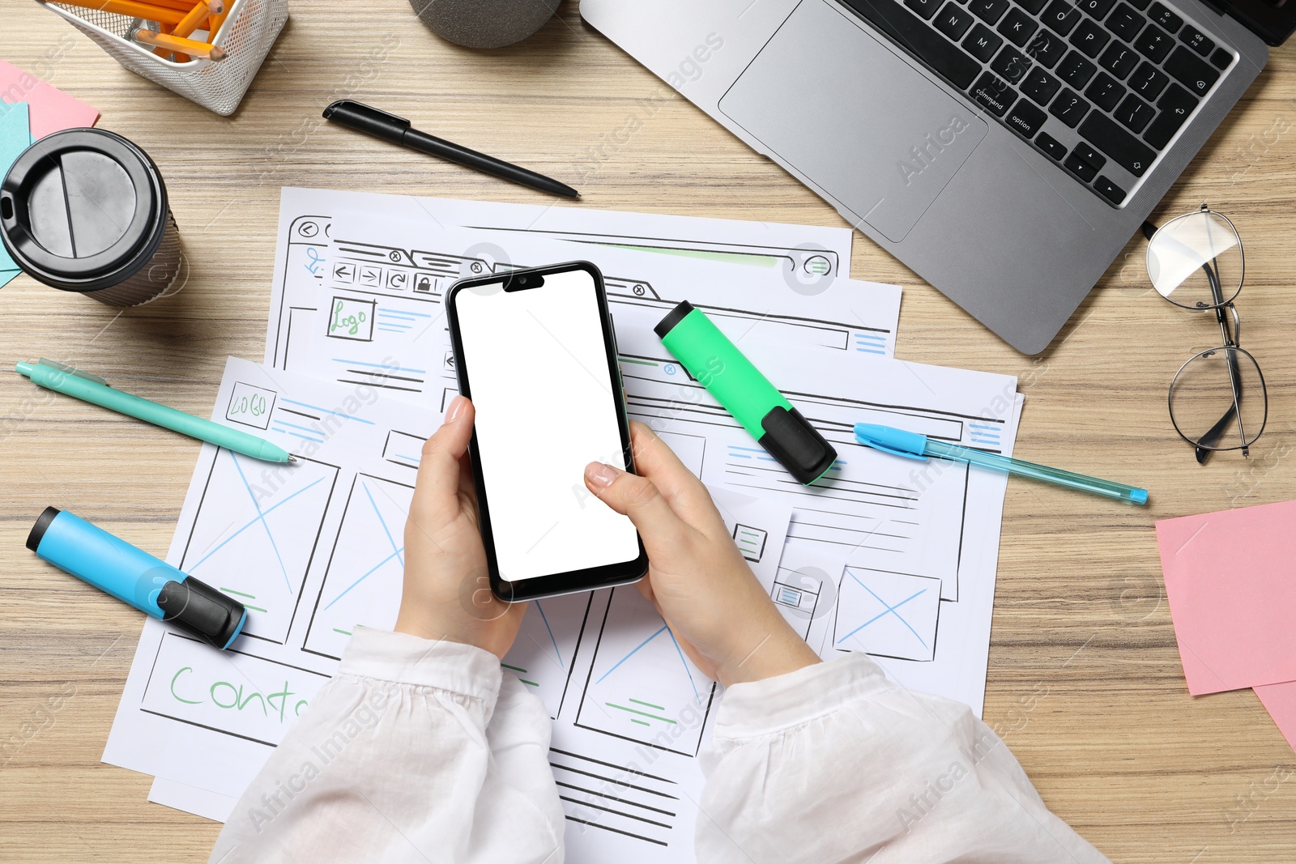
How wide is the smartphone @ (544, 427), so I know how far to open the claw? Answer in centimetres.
7.3 centimeters
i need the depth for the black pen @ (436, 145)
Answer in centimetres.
51.0 centimeters
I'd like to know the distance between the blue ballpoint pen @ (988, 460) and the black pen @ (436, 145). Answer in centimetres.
32.2 centimeters
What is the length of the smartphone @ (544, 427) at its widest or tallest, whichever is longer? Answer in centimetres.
15.4 centimeters
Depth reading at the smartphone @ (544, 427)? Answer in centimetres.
47.5 centimeters
